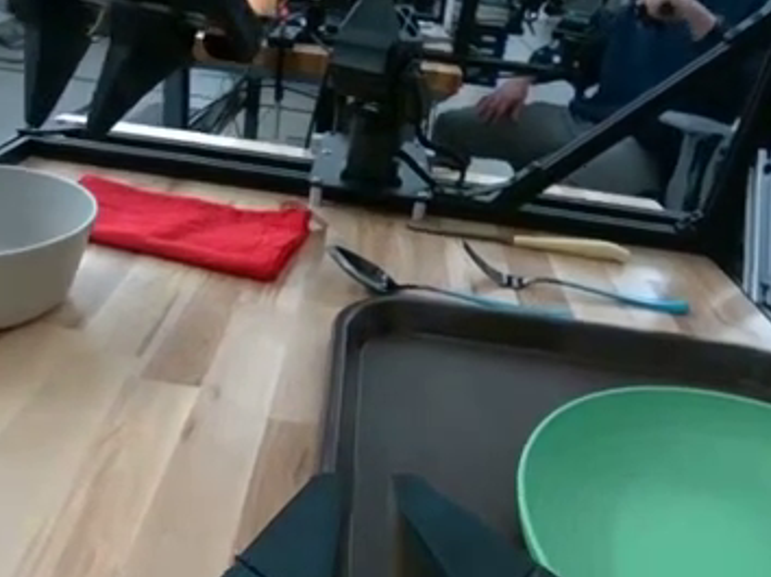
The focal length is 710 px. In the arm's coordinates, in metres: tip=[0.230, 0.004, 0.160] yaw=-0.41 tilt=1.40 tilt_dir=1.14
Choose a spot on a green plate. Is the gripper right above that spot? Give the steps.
Green plate: pixel (741, 514)
Spot straight below the gripper: below the image
Error right in the image: about 0.240 m
Error up in the image: about 0.209 m
Image right, in the arm's axes = (cos(yaw), sin(yaw)) = (cos(-0.41), sin(-0.41)) = (0.917, -0.399)
Image up, in the arm's axes = (-sin(yaw), cos(yaw)) = (0.399, 0.917)
Move = error right * image right + error up * image up = 0.240 * (0.917, -0.399) + 0.209 * (0.399, 0.917) = (0.303, 0.096) m
Goal = tip + move = (0.230, 0.004) + (0.303, 0.096) = (0.533, 0.100) m
Length of the move = sqrt(0.303^2 + 0.096^2) = 0.318 m
Lined up (within 0.02 m)? 0.318 >= 0.02, so no
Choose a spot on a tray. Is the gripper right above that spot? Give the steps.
Tray: pixel (419, 406)
Spot straight below the gripper: below the image
Error right in the image: about 0.075 m
Error up in the image: about 0.295 m
Image right, in the arm's axes = (cos(yaw), sin(yaw)) = (cos(-0.41), sin(-0.41)) = (0.917, -0.399)
Image up, in the arm's axes = (-sin(yaw), cos(yaw)) = (0.399, 0.917)
Move = error right * image right + error up * image up = 0.075 * (0.917, -0.399) + 0.295 * (0.399, 0.917) = (0.186, 0.241) m
Goal = tip + move = (0.230, 0.004) + (0.186, 0.241) = (0.416, 0.245) m
Length of the move = sqrt(0.186^2 + 0.241^2) = 0.304 m
Lined up (within 0.02 m)? 0.304 >= 0.02, so no
